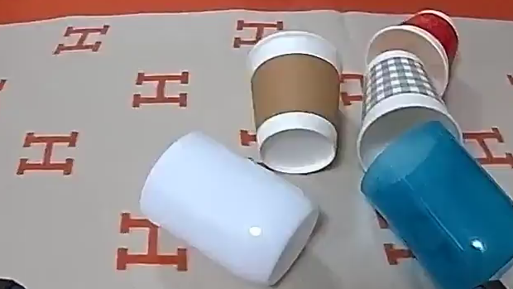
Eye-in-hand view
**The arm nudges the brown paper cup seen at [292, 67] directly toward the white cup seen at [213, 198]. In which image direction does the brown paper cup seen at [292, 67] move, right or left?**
left

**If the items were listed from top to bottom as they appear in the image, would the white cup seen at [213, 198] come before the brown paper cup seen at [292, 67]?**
no

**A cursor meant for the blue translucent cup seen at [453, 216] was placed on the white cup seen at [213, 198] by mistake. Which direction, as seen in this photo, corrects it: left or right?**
right

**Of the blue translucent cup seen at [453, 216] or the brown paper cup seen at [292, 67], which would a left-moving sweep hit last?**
the brown paper cup

